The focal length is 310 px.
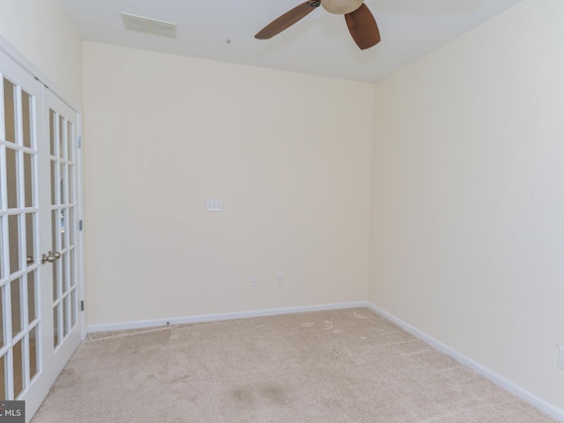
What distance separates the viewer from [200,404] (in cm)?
201

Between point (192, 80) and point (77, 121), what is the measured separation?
1.14 m

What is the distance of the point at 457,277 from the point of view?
107 inches

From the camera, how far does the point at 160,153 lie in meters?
3.06

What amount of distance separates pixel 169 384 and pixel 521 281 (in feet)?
8.59

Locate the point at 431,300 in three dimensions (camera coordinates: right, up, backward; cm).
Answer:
(142, -85, -297)

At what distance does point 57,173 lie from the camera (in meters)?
2.24

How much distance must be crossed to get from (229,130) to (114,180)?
1.25 metres

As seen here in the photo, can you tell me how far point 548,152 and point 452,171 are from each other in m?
0.72

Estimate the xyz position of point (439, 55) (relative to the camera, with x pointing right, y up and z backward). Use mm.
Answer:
(1436, 1423, -2855)

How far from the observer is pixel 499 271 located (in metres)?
2.38

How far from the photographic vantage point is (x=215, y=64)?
10.4 feet

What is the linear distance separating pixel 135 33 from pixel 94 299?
8.20 ft

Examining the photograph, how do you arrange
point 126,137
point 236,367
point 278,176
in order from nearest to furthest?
point 236,367 → point 126,137 → point 278,176

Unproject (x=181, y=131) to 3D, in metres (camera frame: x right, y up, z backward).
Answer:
(-1.03, 0.82, -3.12)

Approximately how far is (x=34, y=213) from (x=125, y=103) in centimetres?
151

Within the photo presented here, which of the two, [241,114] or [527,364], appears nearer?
[527,364]

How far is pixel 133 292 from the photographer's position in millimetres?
3073

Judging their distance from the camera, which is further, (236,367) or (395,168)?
(395,168)

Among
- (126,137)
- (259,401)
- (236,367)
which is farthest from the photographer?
(126,137)

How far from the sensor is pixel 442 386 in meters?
2.28

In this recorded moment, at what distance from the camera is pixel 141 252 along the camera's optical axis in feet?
10.1

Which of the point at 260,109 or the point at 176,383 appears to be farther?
the point at 260,109
